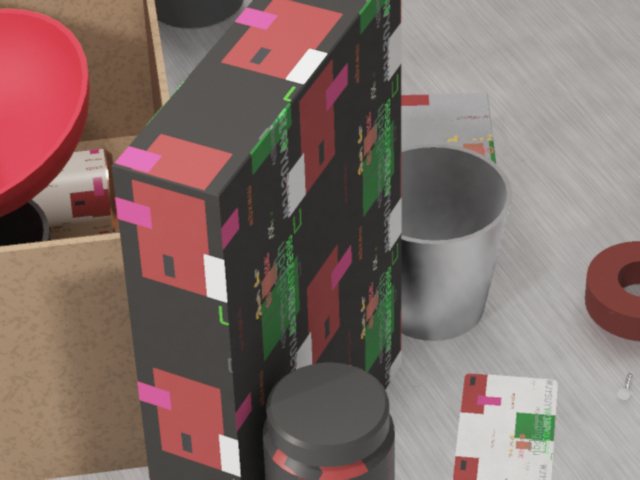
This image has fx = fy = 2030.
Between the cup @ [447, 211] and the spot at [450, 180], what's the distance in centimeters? About 2.2 centimetres
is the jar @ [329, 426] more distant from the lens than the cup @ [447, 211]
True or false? False
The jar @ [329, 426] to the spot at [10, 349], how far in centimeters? About 19.9 centimetres
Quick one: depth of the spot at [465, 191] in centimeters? About 120.9 centimetres
